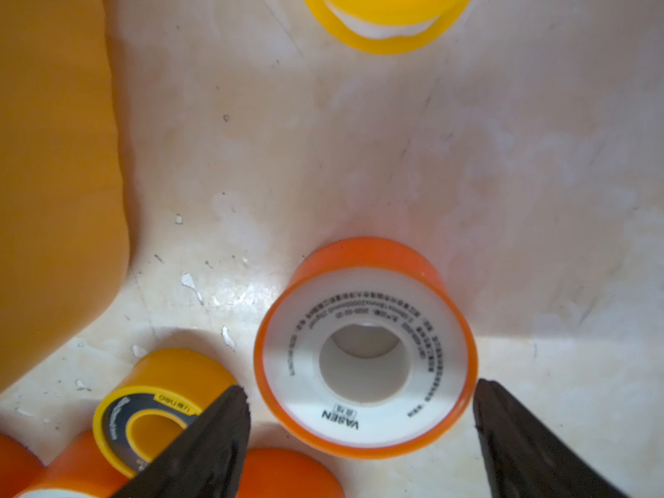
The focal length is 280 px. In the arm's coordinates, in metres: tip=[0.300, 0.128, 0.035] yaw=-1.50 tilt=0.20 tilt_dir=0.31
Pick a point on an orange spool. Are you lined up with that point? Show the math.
Orange spool: pixel (79, 476)
Where the gripper would land: (367, 381)
Error right in the picture ≈ -0.122 m
Error up in the picture ≈ -0.049 m
Picture right, in the arm's axes = (cos(yaw), sin(yaw)) = (cos(-1.50), sin(-1.50)) = (0.071, -0.997)
Picture up, in the arm's axes = (-sin(yaw), cos(yaw)) = (0.997, 0.071)
Move = error right × picture right + error up × picture up = -0.122 × (0.071, -0.997) + (-0.049) × (0.997, 0.071) = (-0.058, 0.118) m
Target = tip + move = (0.300, 0.128) + (-0.058, 0.118) = (0.242, 0.246) m
Distance to move = √((-0.058)² + 0.118²) = 0.131 m
Lined up (within 0.02 m)? 0.131 ≥ 0.02, so no
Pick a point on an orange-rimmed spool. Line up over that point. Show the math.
Orange-rimmed spool: pixel (342, 381)
Where the gripper would land: (367, 381)
Error right in the picture ≈ -0.009 m
Error up in the picture ≈ -0.002 m
Picture right, in the arm's axes = (cos(yaw), sin(yaw)) = (cos(-1.50), sin(-1.50)) = (0.071, -0.997)
Picture up, in the arm's axes = (-sin(yaw), cos(yaw)) = (0.997, 0.071)
Move = error right × picture right + error up × picture up = -0.009 × (0.071, -0.997) + (-0.002) × (0.997, 0.071) = (-0.003, 0.009) m
Target = tip + move = (0.300, 0.128) + (-0.003, 0.009) = (0.297, 0.137) m
Distance to move = √((-0.003)² + 0.009²) = 0.009 m
Lined up already (within 0.02 m)? 0.009 < 0.02, so yes
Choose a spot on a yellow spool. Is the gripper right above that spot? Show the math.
Yellow spool: pixel (176, 381)
Where the gripper would land: (367, 381)
Error right in the picture ≈ -0.076 m
Error up in the picture ≈ -0.007 m
Picture right, in the arm's axes = (cos(yaw), sin(yaw)) = (cos(-1.50), sin(-1.50)) = (0.071, -0.997)
Picture up, in the arm's axes = (-sin(yaw), cos(yaw)) = (0.997, 0.071)
Move = error right × picture right + error up × picture up = -0.076 × (0.071, -0.997) + (-0.007) × (0.997, 0.071) = (-0.012, 0.075) m
Target = tip + move = (0.300, 0.128) + (-0.012, 0.075) = (0.288, 0.203) m
Distance to move = √((-0.012)² + 0.075²) = 0.076 m
Lined up (within 0.02 m)? 0.076 ≥ 0.02, so no
